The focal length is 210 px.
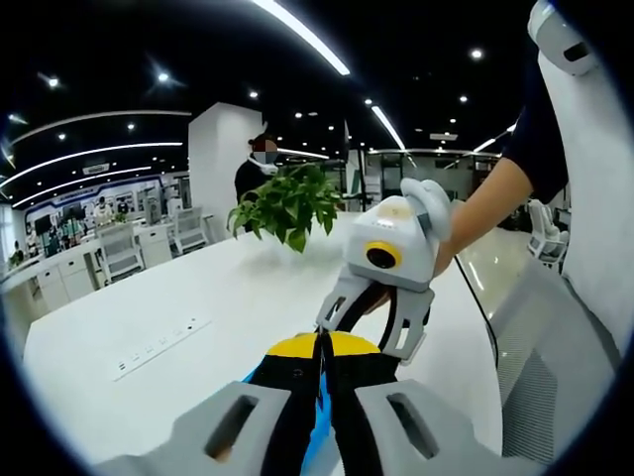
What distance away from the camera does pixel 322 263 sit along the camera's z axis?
71.8cm

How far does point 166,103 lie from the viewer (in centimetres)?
217.7

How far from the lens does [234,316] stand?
42.3cm

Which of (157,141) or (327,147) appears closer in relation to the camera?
(157,141)

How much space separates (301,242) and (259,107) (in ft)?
12.24

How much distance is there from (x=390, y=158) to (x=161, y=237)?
534.5 cm

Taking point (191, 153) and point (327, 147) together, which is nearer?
point (191, 153)

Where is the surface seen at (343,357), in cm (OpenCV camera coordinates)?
(0.9, 4.9, 7.7)

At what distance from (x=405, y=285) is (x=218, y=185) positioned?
3223 mm

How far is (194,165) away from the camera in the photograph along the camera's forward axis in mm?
2995

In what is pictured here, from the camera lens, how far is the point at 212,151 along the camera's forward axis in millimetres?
2738

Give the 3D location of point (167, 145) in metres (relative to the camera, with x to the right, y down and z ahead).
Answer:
(-3.519, -2.141, 3.492)

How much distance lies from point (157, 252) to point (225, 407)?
2.63 meters

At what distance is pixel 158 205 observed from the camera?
245.5 cm

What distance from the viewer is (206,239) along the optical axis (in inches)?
100.52

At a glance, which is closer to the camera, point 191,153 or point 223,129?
point 223,129

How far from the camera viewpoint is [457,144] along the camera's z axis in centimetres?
445.0
